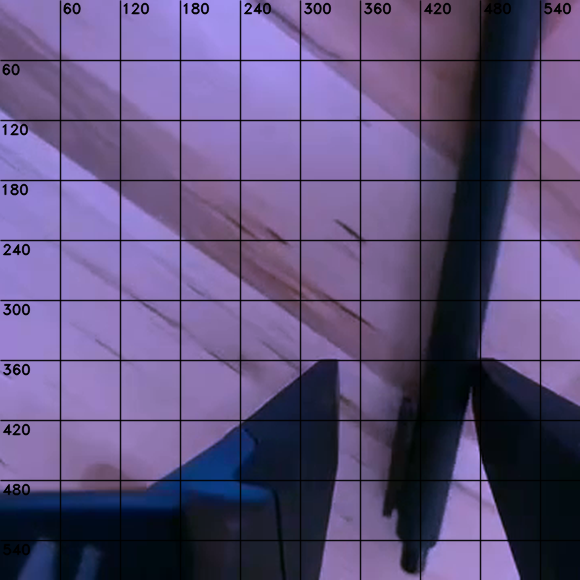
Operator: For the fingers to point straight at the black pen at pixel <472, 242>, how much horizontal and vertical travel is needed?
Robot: 1.0 centimeters to the right, then 2.9 centimeters up
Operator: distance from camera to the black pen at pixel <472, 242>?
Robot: 10.1 centimeters
